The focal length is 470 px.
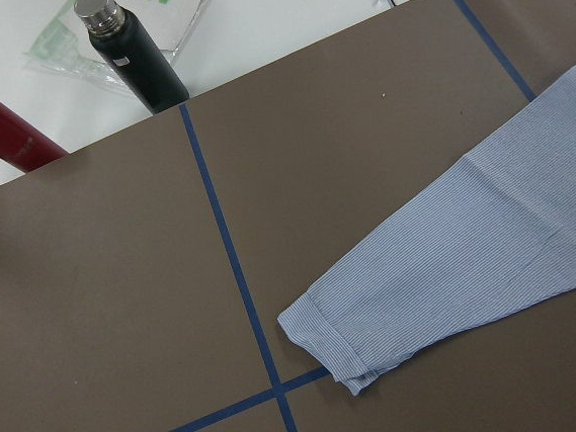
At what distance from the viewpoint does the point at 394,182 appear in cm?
55.0

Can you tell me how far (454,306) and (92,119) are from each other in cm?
64.9

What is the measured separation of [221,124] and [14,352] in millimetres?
377

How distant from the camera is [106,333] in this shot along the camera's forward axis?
1.831 ft

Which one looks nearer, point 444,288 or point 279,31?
point 444,288

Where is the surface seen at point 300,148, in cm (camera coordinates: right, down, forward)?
(1.5, -8.5, 59.1)

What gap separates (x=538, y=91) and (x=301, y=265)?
1.146 feet

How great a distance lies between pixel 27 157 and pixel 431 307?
58.7cm

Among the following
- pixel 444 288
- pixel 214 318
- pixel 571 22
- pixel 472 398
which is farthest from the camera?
pixel 571 22

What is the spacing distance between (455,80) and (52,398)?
0.61 metres

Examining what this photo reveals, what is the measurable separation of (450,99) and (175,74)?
421 mm

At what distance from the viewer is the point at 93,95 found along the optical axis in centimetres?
82.5

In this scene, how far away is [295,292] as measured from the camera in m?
0.53

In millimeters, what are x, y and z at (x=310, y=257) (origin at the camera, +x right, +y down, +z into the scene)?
(26, 48, 540)

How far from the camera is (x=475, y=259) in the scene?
49.9 centimetres

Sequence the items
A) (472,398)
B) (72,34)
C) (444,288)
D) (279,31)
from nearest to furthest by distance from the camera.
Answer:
(472,398) → (444,288) → (279,31) → (72,34)

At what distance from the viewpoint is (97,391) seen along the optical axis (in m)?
0.54

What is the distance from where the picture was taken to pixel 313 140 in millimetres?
591

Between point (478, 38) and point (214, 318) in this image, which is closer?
point (214, 318)

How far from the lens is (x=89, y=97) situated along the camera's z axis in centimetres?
82.4

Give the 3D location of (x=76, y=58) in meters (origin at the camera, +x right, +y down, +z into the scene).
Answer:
(-0.387, -0.289, 0.865)

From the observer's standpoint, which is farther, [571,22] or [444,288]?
[571,22]

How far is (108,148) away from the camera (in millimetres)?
652
